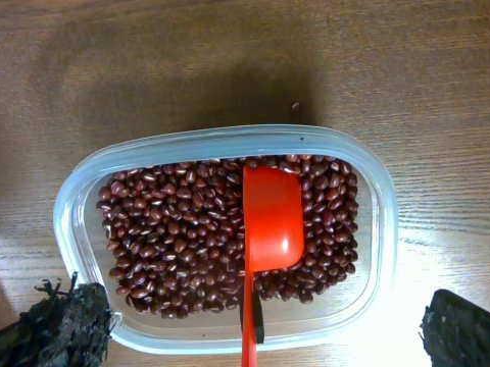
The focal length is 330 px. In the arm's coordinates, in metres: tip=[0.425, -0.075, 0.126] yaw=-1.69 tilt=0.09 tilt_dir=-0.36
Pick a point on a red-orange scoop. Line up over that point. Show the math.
Red-orange scoop: at (271, 187)
Going straight down, the gripper lands at: (269, 208)
Error right in the image ~ 0.001 m
Error up in the image ~ 0.008 m
Image right, in the arm's axes = (cos(yaw), sin(yaw)) = (cos(-1.69), sin(-1.69)) = (-0.119, -0.993)
Image up, in the arm's axes = (-sin(yaw), cos(yaw)) = (0.993, -0.119)
Move = error right * image right + error up * image up = 0.001 * (-0.119, -0.993) + 0.008 * (0.993, -0.119) = (0.008, -0.002) m
Goal = tip + move = (0.425, -0.075) + (0.008, -0.002) = (0.433, -0.077) m
Length of the move = sqrt(0.008**2 + (-0.002)**2) = 0.008 m
Lined up before the move (within 0.02 m)? 0.008 < 0.02, so yes
